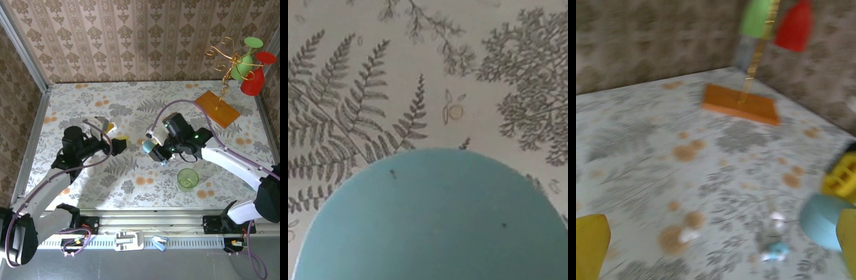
| measured depth of the point at (378,8) (millimeters) | 306 |
| estimated depth of the point at (480,112) (millimeters) | 276 |
| which farther the floral table near (412,49) vs the point at (396,182) | floral table near (412,49) |
